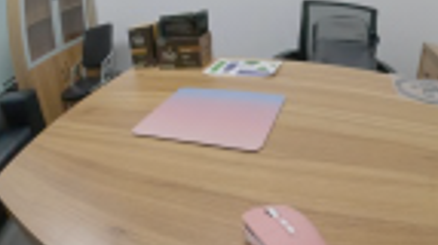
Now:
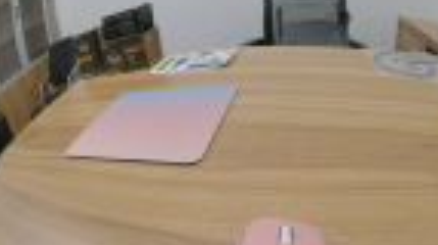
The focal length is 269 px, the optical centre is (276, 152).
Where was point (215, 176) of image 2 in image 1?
[272, 161]
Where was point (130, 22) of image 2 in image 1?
[188, 25]
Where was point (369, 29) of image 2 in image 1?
[395, 48]
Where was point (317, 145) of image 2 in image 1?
[346, 148]
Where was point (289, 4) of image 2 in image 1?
[325, 22]
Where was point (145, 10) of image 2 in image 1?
[203, 16]
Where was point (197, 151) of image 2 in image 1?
[256, 142]
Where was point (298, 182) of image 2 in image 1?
[332, 171]
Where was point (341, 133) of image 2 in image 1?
[365, 141]
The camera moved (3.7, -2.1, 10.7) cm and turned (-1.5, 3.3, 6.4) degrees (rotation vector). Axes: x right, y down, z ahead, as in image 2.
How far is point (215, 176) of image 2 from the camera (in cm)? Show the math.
Match in image 1: (272, 161)
Lens distortion: small
Without the rotation = (272, 161) rotated by (1.5, -3.3, -6.4) degrees = (257, 155)
Shift in x = 257 - 215 = 42 px
Pixels from centre = 257 - 276 = -19 px
Depth = (focal length * move right - pixels from centre * move ahead) / shift = (269 * 3.7 - (-19) * 10.7) / 42 = (995.3 - (-203.3)) / 42 = 1198.6 / 42 = 28.5 cm
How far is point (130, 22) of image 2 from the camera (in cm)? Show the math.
Match in image 1: (188, 25)
Lens distortion: too large to triangulate
Estimated depth ≈ 54.4 cm
